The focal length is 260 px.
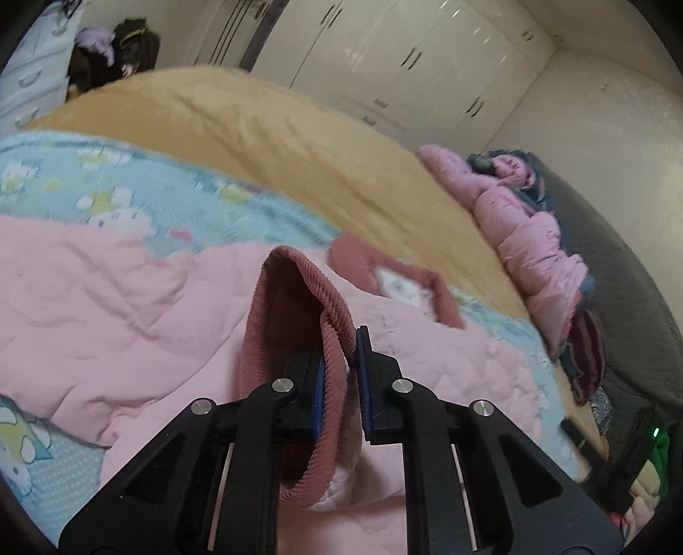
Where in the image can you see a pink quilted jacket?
[106,295]

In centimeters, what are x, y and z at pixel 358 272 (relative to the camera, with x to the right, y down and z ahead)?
(1.7, 0.1, 29.4)

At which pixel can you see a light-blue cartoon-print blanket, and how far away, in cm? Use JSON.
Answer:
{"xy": [140, 191], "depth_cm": 24.1}

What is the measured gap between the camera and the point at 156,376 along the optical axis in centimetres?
12.9

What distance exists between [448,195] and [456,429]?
122.6 cm

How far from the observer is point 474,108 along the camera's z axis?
6.067 ft

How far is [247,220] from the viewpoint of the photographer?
0.312 m

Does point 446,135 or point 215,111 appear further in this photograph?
point 446,135

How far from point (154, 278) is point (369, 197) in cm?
48.4

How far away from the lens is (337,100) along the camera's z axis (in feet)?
6.088

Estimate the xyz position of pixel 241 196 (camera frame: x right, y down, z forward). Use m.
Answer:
(-0.140, -0.105, 0.334)

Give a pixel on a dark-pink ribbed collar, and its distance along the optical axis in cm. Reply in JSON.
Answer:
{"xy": [366, 255], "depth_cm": 33.2}

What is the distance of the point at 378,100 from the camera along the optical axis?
186.3cm

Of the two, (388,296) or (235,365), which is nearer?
(235,365)

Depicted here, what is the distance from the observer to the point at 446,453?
48 millimetres

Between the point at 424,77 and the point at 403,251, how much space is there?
6.873 ft

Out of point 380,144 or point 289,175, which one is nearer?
point 289,175

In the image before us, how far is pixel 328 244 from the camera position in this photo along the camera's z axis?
13.93 inches

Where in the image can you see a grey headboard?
(618, 278)

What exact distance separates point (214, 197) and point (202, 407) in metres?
0.307

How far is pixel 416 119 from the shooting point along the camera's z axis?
198.0 cm
